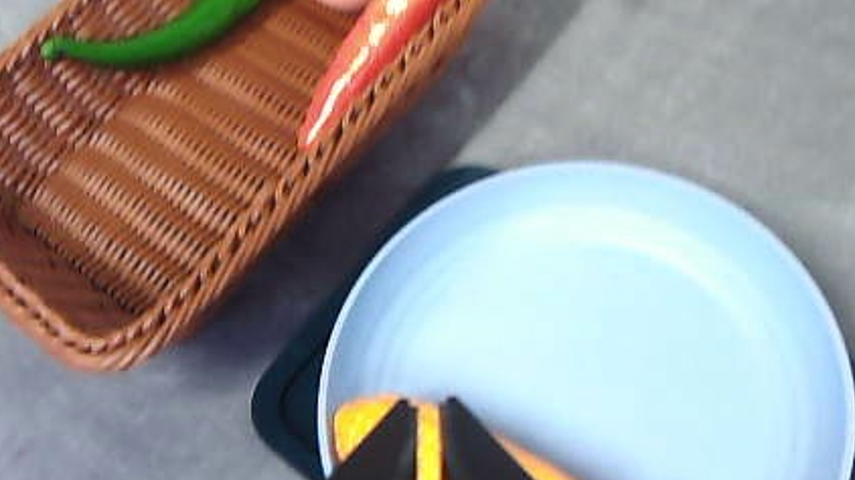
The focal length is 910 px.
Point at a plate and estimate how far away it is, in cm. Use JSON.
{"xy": [620, 321], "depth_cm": 38.3}
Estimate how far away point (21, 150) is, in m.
0.48
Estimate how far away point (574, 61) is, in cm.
47.4
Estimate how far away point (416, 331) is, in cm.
39.5
